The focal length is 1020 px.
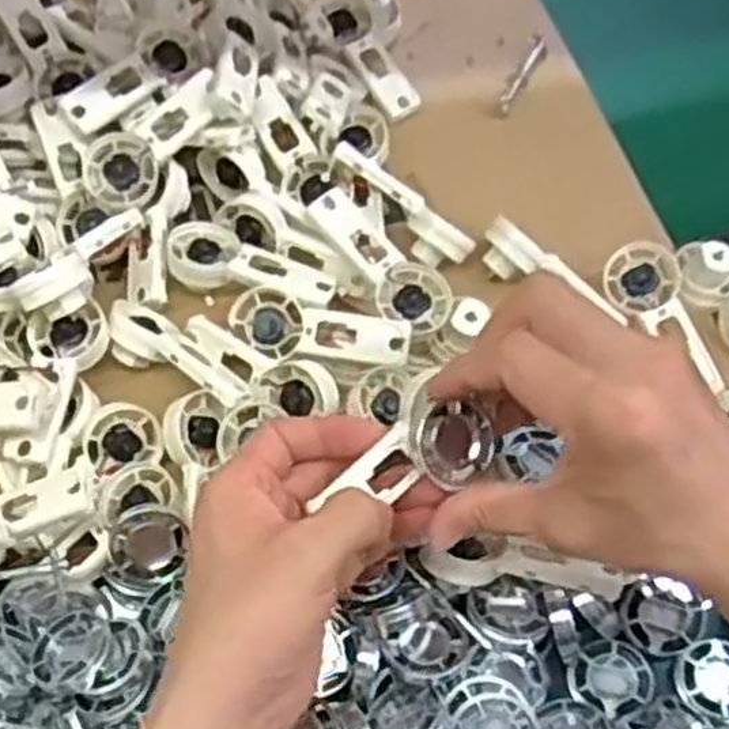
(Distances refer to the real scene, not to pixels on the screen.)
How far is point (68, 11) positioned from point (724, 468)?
0.449 m

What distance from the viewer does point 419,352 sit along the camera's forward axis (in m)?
0.565

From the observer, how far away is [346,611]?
1.531 feet

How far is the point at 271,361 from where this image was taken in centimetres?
52.2

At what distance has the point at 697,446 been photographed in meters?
0.379

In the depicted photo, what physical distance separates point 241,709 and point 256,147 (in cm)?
33.5

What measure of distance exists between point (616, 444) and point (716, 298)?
262 millimetres

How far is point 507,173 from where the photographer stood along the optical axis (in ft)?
2.161

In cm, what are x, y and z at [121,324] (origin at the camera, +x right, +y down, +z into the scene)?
(-12.6, -1.9, 52.2)

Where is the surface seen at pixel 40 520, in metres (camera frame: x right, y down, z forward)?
(-0.152, 0.073, 0.458)

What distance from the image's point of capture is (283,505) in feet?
1.402

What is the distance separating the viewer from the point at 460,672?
464 millimetres

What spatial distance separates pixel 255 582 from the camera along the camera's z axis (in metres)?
0.371

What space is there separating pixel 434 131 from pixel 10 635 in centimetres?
39.7

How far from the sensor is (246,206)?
1.883 feet

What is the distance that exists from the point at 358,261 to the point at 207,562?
213mm

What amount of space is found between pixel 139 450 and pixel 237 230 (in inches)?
5.50

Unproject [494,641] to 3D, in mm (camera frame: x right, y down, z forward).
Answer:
(60, 130, 469)
